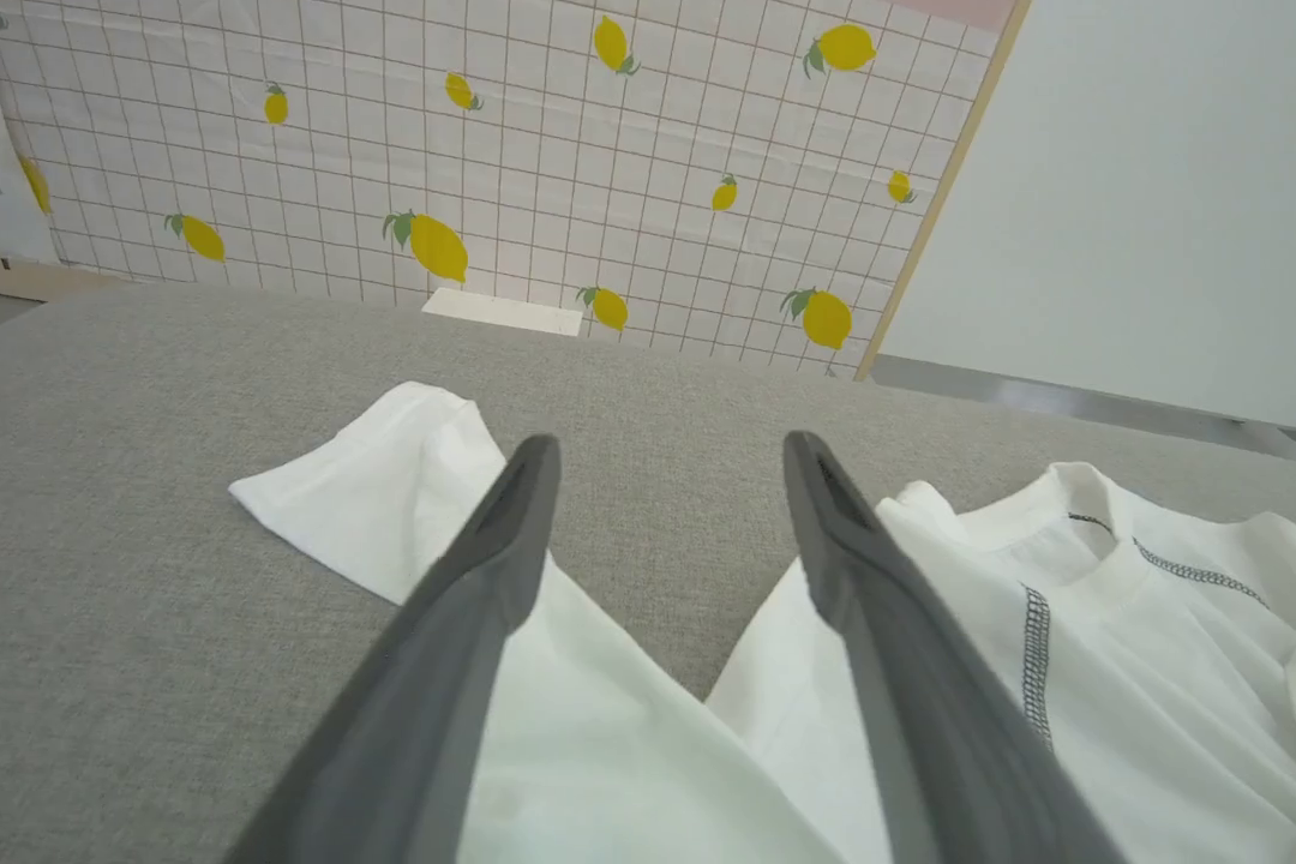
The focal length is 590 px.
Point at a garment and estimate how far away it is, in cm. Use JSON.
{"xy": [1203, 658], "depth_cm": 23.3}
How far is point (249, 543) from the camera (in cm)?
20.6
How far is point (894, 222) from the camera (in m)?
0.83
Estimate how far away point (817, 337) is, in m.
0.93
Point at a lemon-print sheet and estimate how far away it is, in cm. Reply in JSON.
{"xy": [653, 163], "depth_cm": 78.9}
